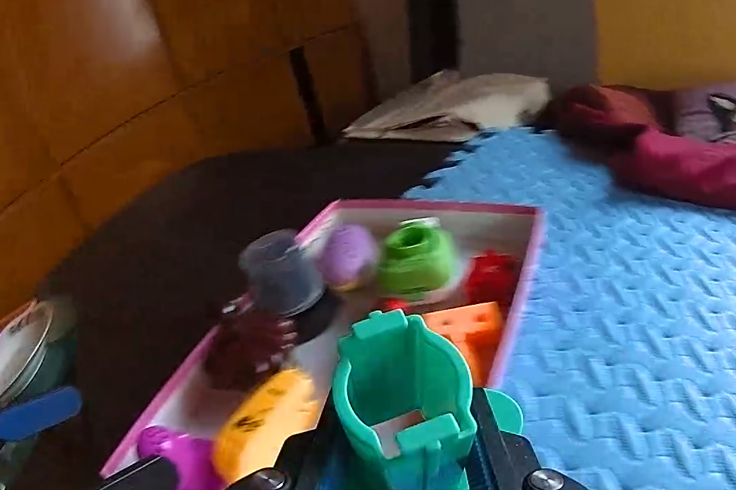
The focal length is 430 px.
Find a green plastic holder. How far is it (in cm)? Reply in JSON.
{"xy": [405, 378], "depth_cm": 11.1}
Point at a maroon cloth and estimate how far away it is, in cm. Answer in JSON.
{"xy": [735, 178], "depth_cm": 29.4}
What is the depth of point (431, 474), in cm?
8.9
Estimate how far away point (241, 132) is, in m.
1.068
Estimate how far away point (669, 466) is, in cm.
16.5
